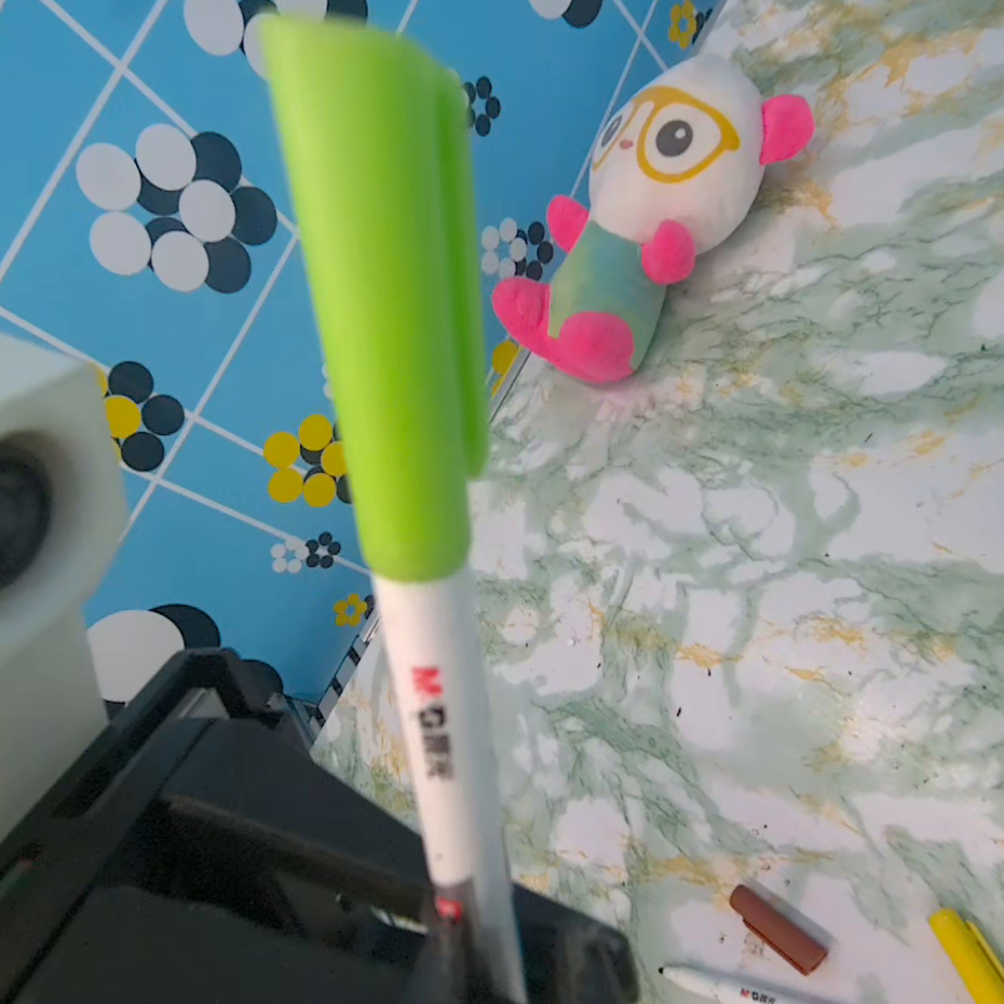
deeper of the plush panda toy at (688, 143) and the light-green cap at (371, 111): The plush panda toy.
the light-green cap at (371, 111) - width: 13 mm.
